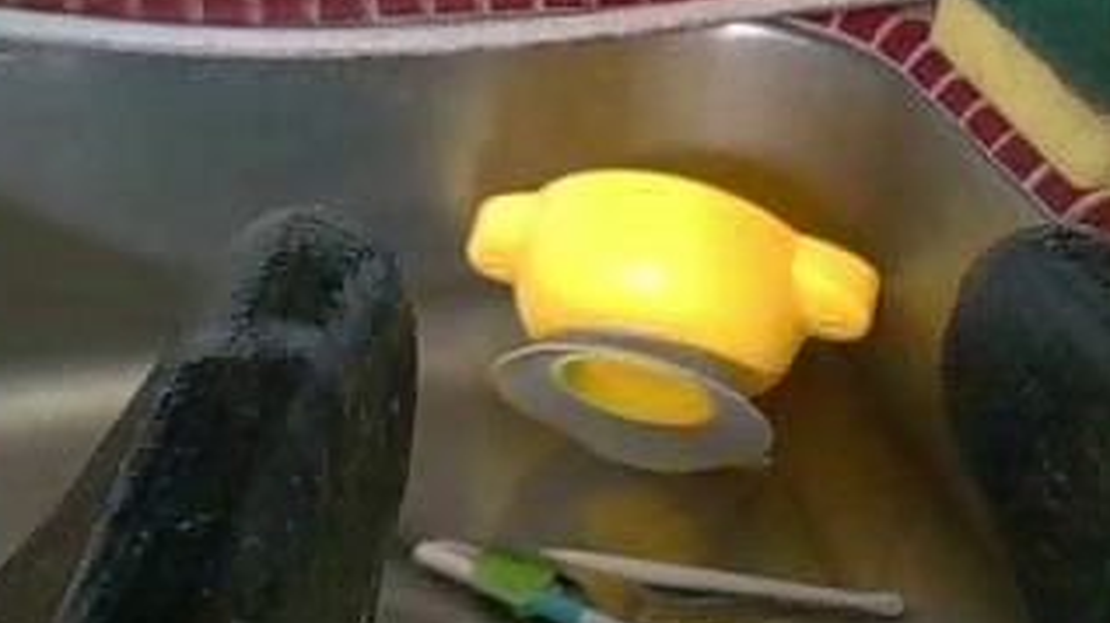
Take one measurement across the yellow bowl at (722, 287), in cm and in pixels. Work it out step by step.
Real size ≈ 13.9 cm
Endpoints: (473, 223), (866, 324)
Apparent size = sqrt((866 - 473)^2 + (324 - 223)^2) = 406 px
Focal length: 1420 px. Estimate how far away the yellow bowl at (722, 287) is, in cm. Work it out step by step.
Distance = focal length * real size / apparent size = 1420 * 13.9 / 406 = 48.6 cm
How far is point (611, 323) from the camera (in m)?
0.46
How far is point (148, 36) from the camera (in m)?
0.44
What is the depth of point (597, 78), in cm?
48.5
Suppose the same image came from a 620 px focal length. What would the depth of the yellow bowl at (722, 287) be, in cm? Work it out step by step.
Distance = focal length * real size / apparent size = 620 * 13.9 / 406 = 21.2 cm
